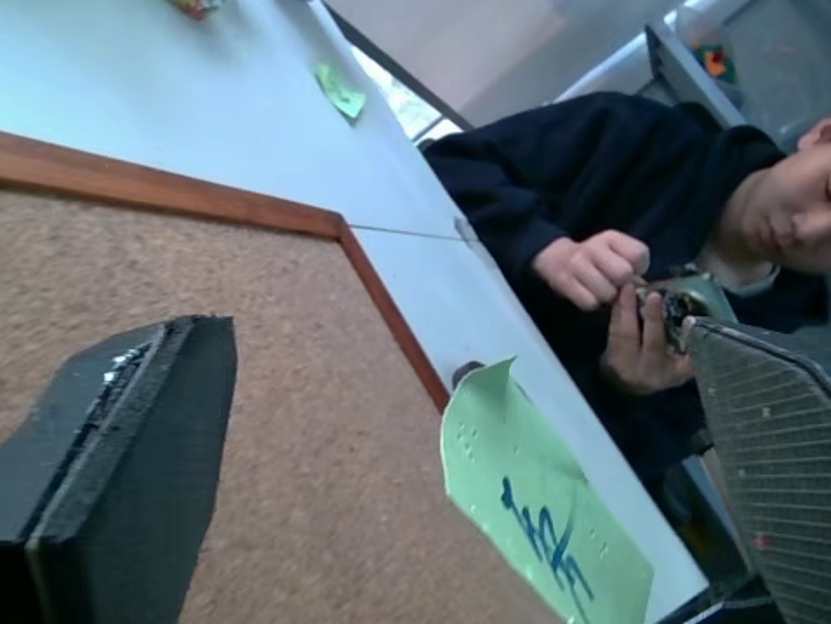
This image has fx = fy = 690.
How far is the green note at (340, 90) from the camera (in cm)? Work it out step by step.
Real size ≈ 5.3 cm
Endpoints: (315, 66), (361, 111)
Size in the image = sqrt((361 - 315)^2 + (111 - 66)^2) = 64 px
Distance = focal length * real size / size in the image = 690 * 5.3 / 64 = 57.1 cm
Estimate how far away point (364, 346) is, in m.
0.306
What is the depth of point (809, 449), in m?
0.073
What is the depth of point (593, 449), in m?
0.590
